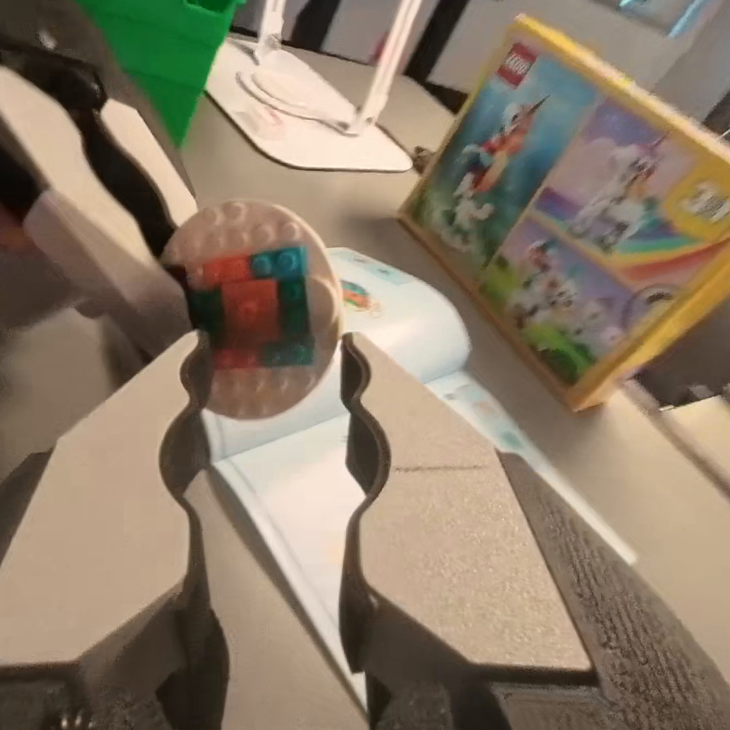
[request] what depth is the point at (170, 621) at
[reply] I'd say 6.5 centimetres.
[request] what depth is the point at (452, 5) at
[reply] I'd say 168.0 centimetres.
[request] what depth is the point at (664, 372) at
[reply] I'd say 46.3 centimetres.
[request] what depth is the point at (297, 681) at
[reply] I'd say 17.3 centimetres.
[request] what depth is the point at (628, 511) at
[reply] I'd say 32.1 centimetres.
[request] what depth is the point at (716, 626) at
[reply] I'd say 28.9 centimetres.
[request] how far away is the point at (458, 567) from the camera in this shot
[reply] Somewhere near 7.6 centimetres.
